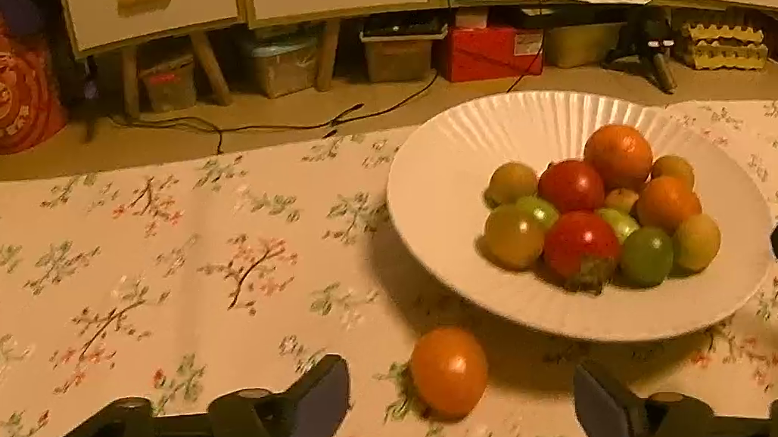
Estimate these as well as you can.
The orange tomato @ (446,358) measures 1.3in across.
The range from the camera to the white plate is 12.6in.
